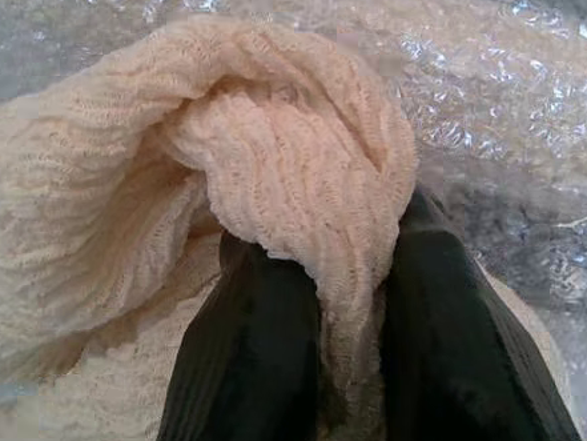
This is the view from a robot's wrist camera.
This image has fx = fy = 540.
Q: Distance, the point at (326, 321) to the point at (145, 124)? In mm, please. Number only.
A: 35
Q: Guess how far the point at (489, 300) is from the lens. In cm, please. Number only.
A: 5.9
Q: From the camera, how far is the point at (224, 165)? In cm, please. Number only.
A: 7.0
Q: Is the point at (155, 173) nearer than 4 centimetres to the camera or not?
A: Nope
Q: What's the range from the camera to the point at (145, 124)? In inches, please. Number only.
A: 2.8
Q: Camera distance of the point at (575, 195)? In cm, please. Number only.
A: 19.9
